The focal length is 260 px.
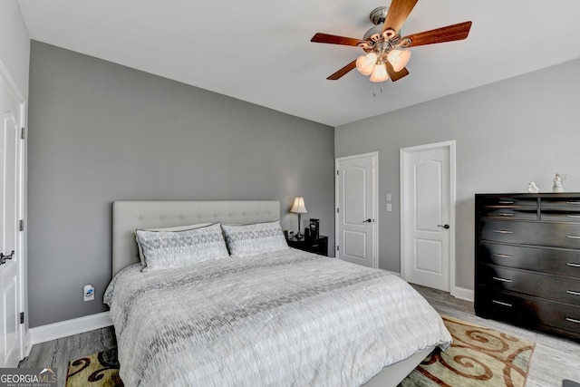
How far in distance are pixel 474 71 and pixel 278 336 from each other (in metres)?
3.25

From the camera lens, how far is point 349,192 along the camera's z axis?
470 centimetres

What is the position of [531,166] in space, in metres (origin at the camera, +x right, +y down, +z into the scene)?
(2.63, -0.30, 2.87)

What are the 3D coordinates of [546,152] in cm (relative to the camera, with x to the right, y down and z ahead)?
(270, -43, 279)

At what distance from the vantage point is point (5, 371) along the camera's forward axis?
4.57ft

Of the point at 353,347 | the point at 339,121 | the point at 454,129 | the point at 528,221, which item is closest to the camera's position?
the point at 353,347

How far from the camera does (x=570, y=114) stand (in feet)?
8.73

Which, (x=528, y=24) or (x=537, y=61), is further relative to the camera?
(x=537, y=61)

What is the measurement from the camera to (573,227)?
2.30m

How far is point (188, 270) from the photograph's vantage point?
228cm

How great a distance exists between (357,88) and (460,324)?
284cm

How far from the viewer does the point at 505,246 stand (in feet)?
8.69

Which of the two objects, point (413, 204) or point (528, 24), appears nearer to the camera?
point (528, 24)

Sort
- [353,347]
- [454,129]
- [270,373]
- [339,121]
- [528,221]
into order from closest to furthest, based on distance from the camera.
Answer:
1. [270,373]
2. [353,347]
3. [528,221]
4. [454,129]
5. [339,121]

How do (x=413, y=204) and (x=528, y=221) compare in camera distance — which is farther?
(x=413, y=204)

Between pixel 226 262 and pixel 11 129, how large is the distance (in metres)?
1.87

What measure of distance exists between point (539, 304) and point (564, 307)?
158mm

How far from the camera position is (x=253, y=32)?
2.20 metres

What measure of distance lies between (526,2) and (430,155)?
2.08 metres

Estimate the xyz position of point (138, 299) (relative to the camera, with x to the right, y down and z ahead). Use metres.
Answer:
(-1.01, 0.71, 1.76)

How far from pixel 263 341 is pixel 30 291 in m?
2.35

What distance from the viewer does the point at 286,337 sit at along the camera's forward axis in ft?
4.46

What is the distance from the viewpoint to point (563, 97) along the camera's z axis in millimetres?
2705
